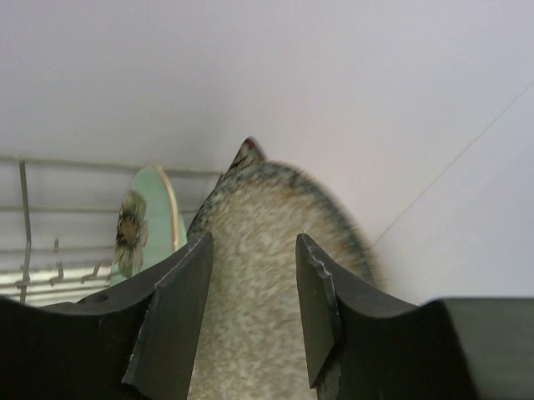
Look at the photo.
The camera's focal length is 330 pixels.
The separation between the fingertips and the dish rack seen at (39,283) measures 328 millimeters.
Lining my fingers up with the speckled plate seen at (251,357) takes a sideways move of 6 millimeters left.
